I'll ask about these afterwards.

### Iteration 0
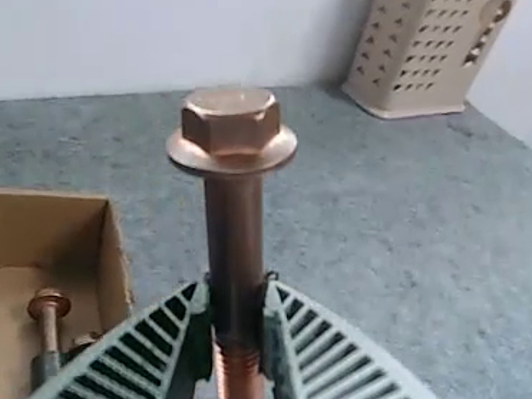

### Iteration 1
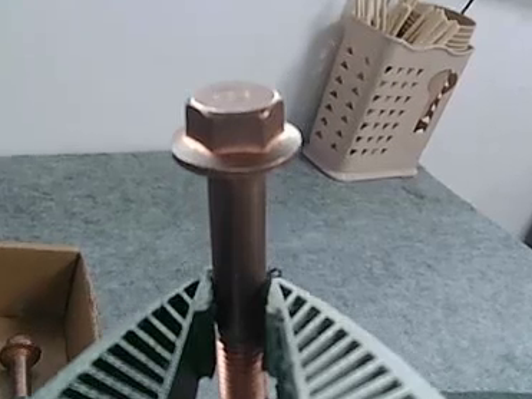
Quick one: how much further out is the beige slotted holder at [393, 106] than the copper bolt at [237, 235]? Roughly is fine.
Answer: Approximately 0.50 metres
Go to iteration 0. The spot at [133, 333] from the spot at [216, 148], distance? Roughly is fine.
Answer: Approximately 0.04 metres
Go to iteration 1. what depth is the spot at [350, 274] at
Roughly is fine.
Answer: Approximately 0.53 metres
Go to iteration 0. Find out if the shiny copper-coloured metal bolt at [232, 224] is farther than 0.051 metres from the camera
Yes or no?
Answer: Yes
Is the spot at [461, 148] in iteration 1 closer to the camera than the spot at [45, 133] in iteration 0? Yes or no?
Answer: No
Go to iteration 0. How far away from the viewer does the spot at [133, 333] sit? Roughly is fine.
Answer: Approximately 0.11 metres
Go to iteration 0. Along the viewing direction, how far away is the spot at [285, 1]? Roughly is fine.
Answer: Approximately 0.54 metres
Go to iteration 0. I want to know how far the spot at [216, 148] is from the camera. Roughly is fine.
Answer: Approximately 0.10 metres
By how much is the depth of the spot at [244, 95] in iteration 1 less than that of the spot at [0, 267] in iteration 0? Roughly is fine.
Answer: 0.24 metres
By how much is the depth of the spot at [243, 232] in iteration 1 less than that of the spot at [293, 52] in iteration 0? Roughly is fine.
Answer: 0.47 metres
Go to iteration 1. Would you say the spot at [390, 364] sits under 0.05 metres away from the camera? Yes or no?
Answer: No
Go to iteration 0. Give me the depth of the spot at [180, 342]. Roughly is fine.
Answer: Approximately 0.11 metres
